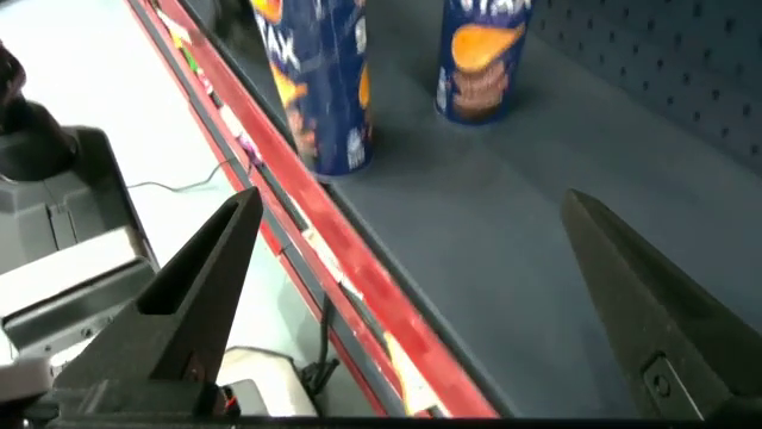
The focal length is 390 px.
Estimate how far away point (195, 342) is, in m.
0.082
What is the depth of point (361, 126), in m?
0.291
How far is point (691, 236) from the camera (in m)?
0.287
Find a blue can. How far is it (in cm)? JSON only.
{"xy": [485, 24], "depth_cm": 26.1}
